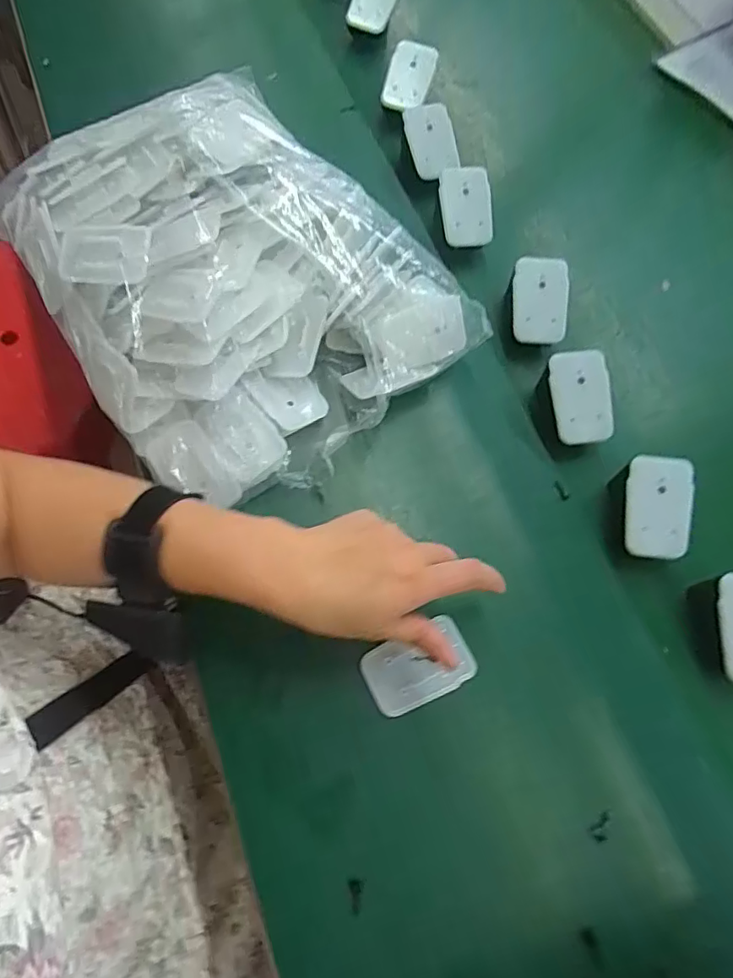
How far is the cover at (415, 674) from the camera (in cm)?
35.8
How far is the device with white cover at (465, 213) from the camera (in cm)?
48.2
